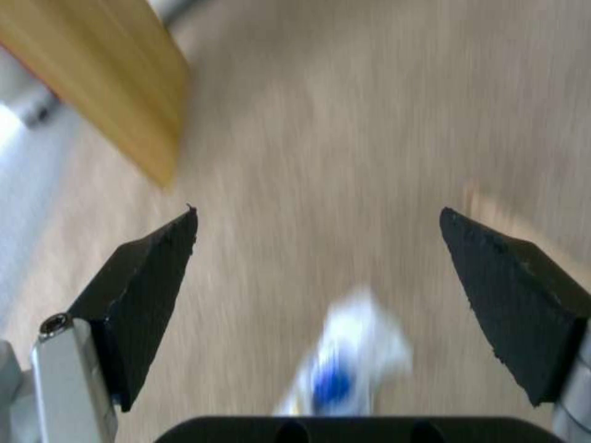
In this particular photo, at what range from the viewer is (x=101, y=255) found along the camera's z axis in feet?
1.912

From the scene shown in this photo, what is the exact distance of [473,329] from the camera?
0.932 ft

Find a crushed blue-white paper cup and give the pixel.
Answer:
(344, 362)
